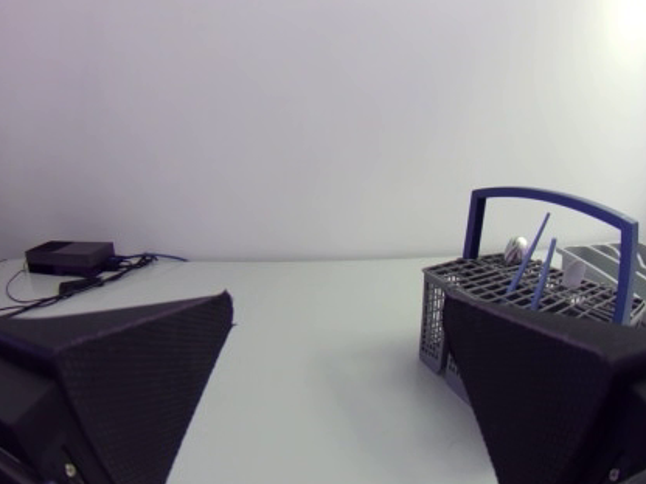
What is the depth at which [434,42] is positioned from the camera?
2.231 feet

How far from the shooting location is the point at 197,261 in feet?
2.678

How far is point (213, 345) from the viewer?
0.303 feet

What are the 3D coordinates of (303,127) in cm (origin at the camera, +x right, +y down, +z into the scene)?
(-4.4, -24.7, 73.5)

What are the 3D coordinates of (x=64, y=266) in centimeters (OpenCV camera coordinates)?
(-60.6, 7.0, 66.2)

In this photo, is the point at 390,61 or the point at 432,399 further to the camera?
the point at 390,61

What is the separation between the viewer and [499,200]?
785mm

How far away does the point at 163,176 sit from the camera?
2.497 ft

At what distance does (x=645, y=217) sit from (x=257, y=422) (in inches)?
49.03

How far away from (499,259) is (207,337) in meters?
0.393

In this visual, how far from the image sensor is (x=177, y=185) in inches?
30.23

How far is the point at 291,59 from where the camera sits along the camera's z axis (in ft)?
2.270

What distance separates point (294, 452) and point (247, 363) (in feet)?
0.527

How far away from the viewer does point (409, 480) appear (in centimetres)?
23.5

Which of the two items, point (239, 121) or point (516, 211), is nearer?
point (239, 121)

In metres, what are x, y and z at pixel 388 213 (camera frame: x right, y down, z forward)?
(0.150, -0.065, 0.789)

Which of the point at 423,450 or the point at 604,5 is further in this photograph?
the point at 604,5

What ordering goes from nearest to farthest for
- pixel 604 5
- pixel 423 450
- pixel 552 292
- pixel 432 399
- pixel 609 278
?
pixel 423 450 < pixel 552 292 < pixel 432 399 < pixel 609 278 < pixel 604 5

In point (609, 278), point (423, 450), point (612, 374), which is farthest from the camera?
point (609, 278)

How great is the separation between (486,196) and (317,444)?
0.312m

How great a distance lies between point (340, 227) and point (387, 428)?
0.540m

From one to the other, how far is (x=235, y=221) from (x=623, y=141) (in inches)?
44.27

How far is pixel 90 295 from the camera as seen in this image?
589mm
